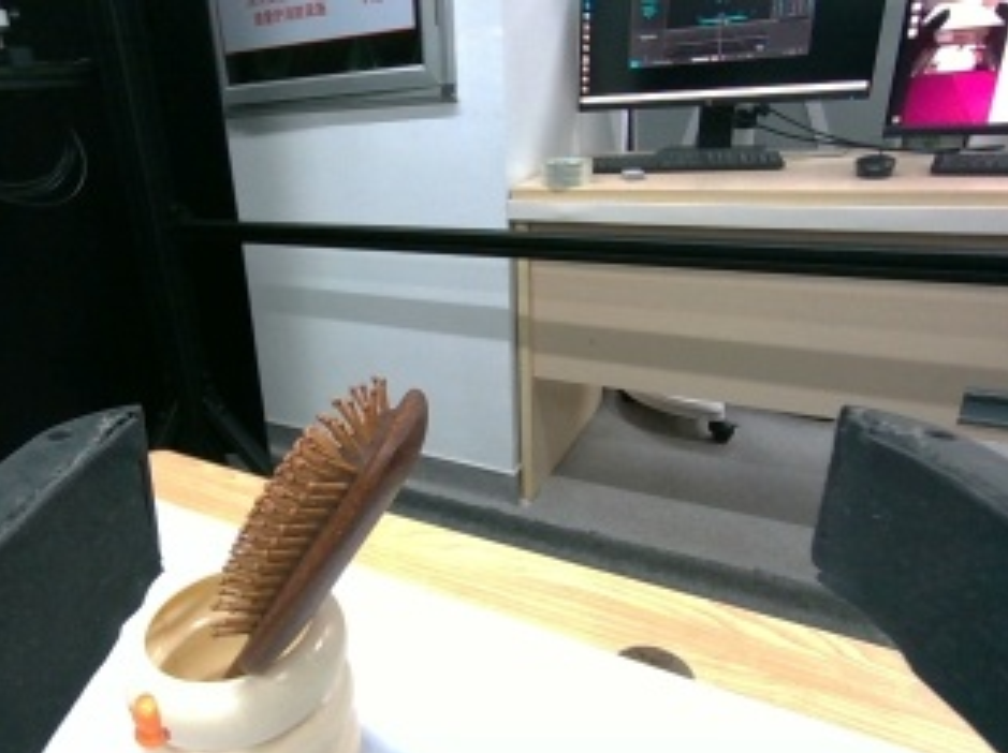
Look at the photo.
Need the bristled brush's length. Use m. Reply in plain English.
In real life, the bristled brush is about 0.110 meters long.

